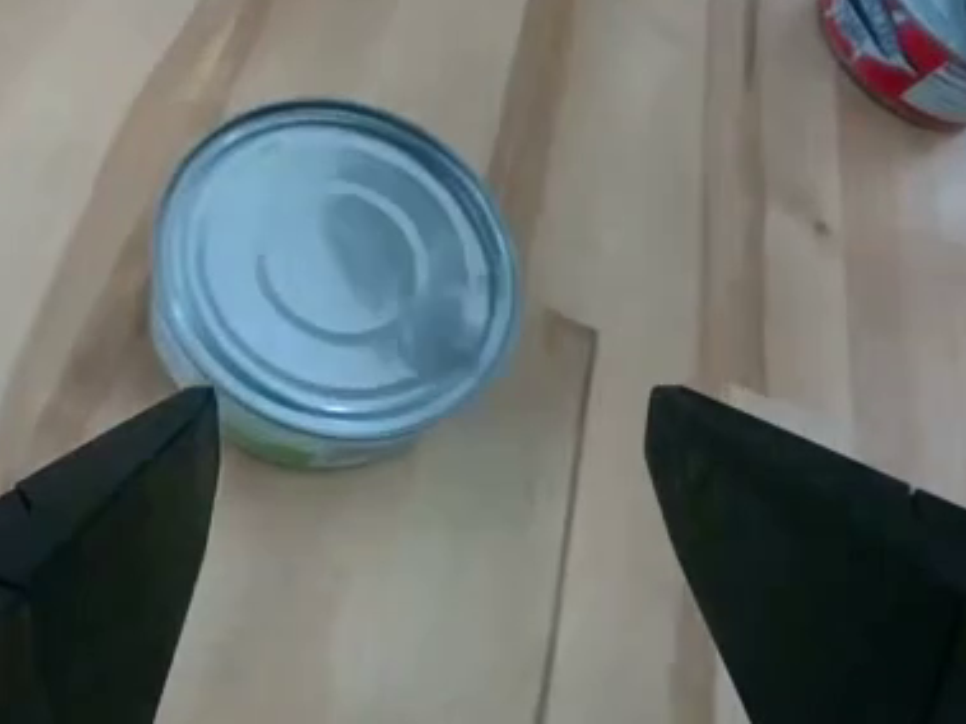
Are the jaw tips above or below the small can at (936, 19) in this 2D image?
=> below
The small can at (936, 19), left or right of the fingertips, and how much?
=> right by 20.4 centimeters
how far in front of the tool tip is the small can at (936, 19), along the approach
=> about 22.6 centimeters
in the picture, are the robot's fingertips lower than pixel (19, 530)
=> no
